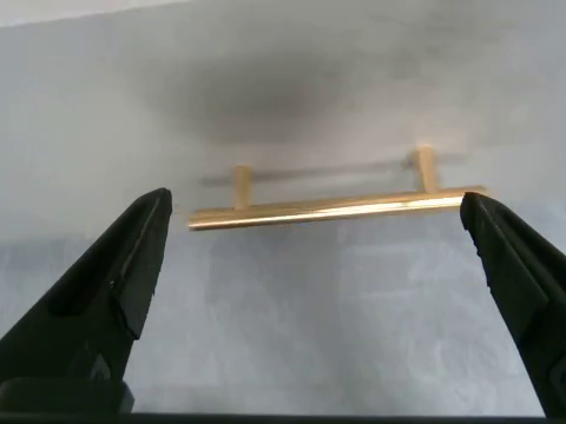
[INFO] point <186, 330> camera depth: 640 millimeters
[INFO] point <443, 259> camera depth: 615 millimeters
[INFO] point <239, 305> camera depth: 637 millimeters
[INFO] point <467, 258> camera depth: 610 millimeters
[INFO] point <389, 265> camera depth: 623 millimeters
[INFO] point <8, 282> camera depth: 723 millimeters
